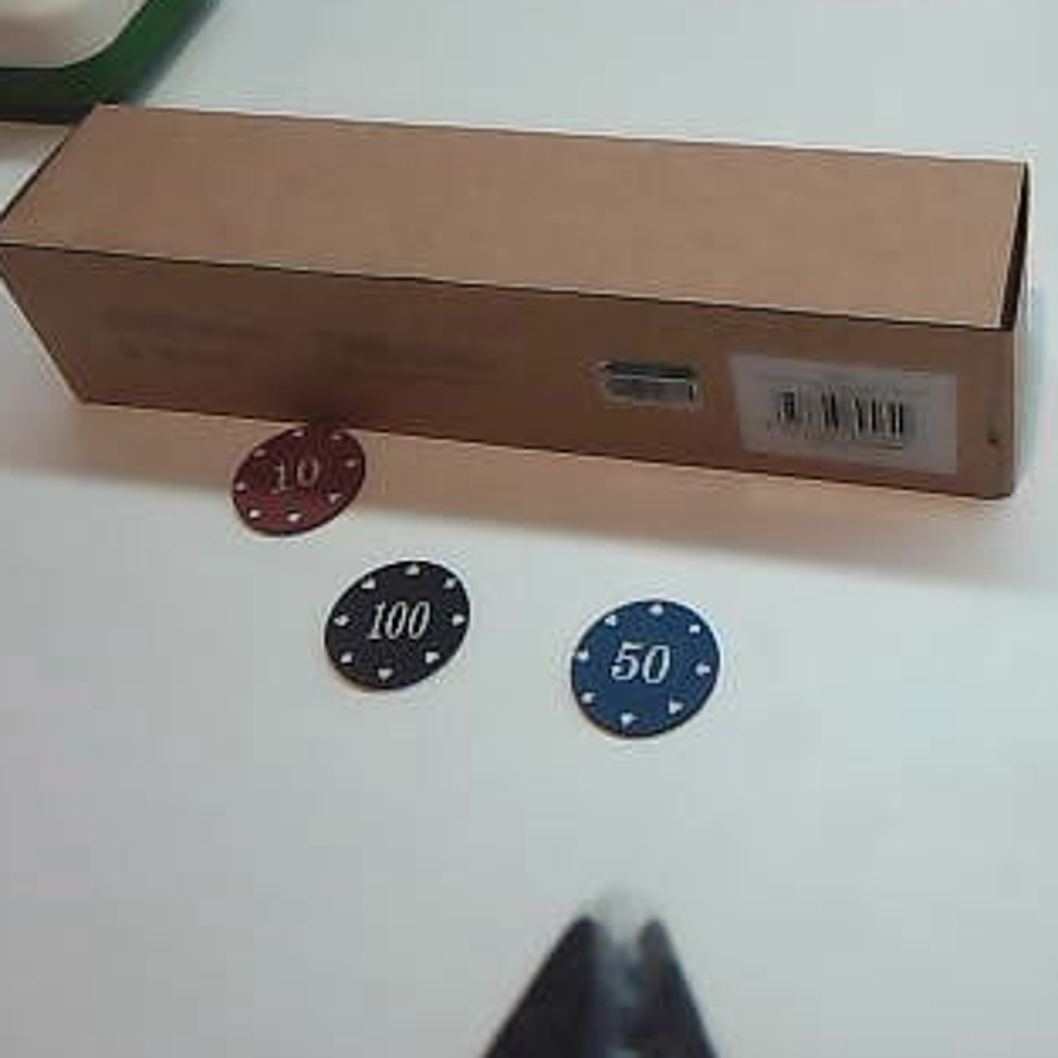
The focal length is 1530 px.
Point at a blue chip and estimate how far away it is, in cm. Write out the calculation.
Pixel: (640, 670)
Endpoints: (590, 722), (698, 614)
Apparent size = sqrt((698 - 590)^2 + (722 - 614)^2) = 153 px
Actual size ≈ 3.9 cm
Distance = focal length * actual size / apparent size = 1530 * 3.9 / 153 = 39.0 cm
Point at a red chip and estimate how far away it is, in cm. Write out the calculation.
Pixel: (302, 481)
Endpoints: (236, 512), (363, 448)
Apparent size = sqrt((363 - 236)^2 + (512 - 448)^2) = 142 px
Actual size ≈ 4.0 cm
Distance = focal length * actual size / apparent size = 1530 * 4.0 / 142 = 43.1 cm
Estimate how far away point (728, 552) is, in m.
0.419
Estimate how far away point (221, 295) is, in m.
0.432
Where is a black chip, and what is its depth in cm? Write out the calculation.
Pixel: (397, 627)
Endpoints: (326, 625), (468, 625)
Apparent size = 468 - 326 = 142 px
Actual size ≈ 3.9 cm
Distance = focal length * actual size / apparent size = 1530 * 3.9 / 142 = 42.0 cm
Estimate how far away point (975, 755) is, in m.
0.371
